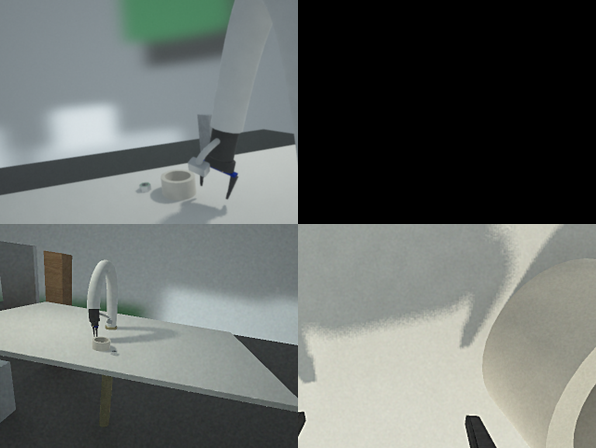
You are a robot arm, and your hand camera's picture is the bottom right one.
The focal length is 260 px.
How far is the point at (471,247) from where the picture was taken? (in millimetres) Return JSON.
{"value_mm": 110}

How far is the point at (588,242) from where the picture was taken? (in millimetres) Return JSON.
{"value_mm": 131}

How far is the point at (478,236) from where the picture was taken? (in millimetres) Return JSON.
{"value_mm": 109}

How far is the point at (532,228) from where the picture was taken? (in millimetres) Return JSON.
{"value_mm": 117}

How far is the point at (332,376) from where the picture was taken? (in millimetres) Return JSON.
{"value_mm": 113}

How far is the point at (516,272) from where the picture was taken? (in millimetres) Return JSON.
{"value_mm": 124}

